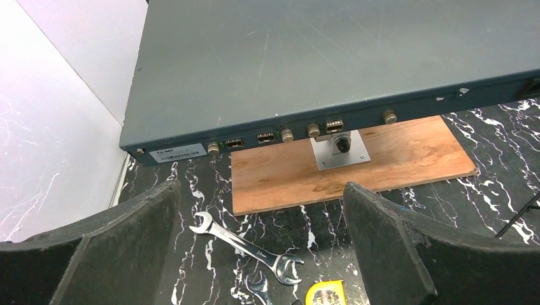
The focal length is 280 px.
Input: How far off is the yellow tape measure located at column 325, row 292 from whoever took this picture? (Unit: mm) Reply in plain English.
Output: Judging by eye, the yellow tape measure located at column 325, row 292 is 391 mm from the camera.
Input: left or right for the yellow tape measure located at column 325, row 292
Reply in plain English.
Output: The side of the gripper that the yellow tape measure located at column 325, row 292 is on is the right.
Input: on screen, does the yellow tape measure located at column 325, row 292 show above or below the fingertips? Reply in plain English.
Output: In the image, the yellow tape measure located at column 325, row 292 is below the fingertips.
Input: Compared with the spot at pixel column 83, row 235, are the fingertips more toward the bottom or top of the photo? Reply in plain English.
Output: The fingertips are closer to the top edge than the spot at pixel column 83, row 235.
